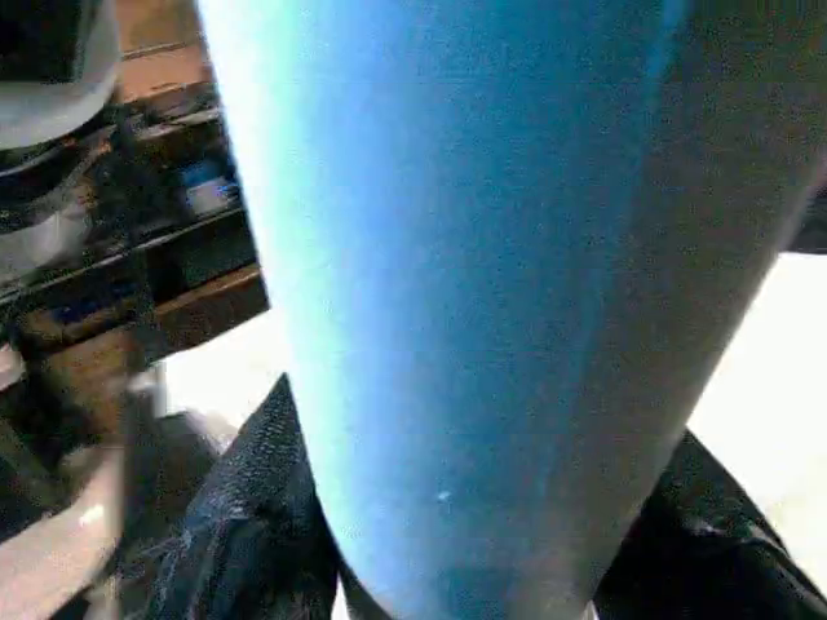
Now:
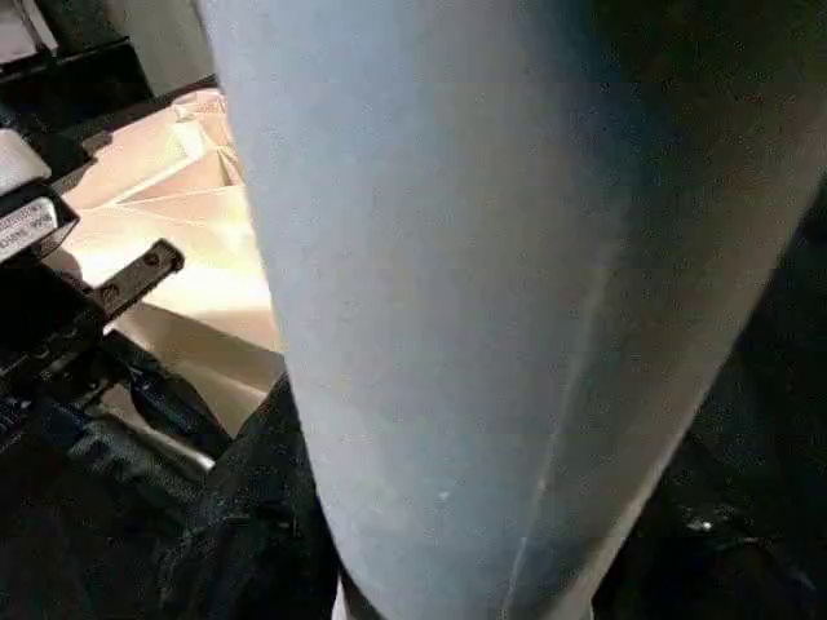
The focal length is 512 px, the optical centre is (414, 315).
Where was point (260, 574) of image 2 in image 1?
on the gripper
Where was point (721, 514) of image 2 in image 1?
on the gripper
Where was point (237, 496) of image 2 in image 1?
on the gripper
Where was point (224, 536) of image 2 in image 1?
on the gripper
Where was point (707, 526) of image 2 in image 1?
on the gripper
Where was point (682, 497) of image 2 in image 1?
on the gripper
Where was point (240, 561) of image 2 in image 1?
on the gripper
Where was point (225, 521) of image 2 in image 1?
on the gripper
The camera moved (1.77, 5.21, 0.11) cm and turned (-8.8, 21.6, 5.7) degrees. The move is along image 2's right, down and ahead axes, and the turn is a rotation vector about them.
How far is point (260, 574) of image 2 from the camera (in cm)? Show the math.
Same point in image 1: it moves with the camera, so can't triangulate
Estimated depth ≈ 6.2 cm
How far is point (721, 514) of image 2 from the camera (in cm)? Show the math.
Same point in image 1: it moves with the camera, so can't triangulate
Estimated depth ≈ 7.0 cm
